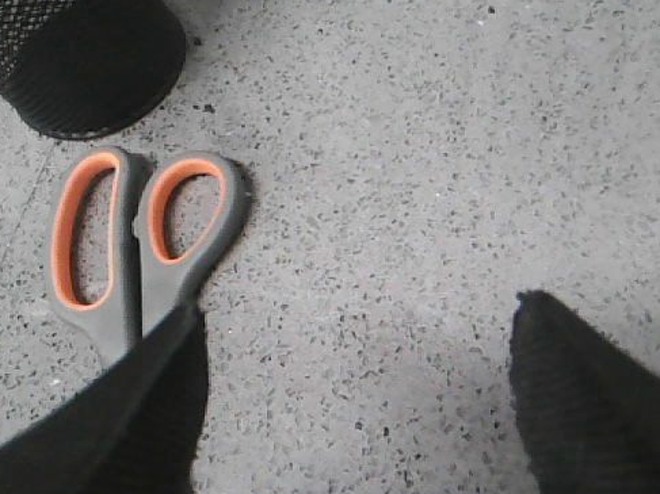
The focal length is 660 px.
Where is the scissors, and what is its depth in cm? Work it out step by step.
Pixel: (152, 279)
Edge pixels: (51, 304), (219, 157)
Size in the image = √((219 − 51)² + (304 − 157)²) = 223 px
True size ≈ 8.0 cm
Distance from the camera = focal length × true size / size in the image = 660 × 8.0 / 223 = 23.7 cm
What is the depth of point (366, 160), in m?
0.262
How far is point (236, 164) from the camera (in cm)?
27.0
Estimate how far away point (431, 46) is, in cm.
28.4
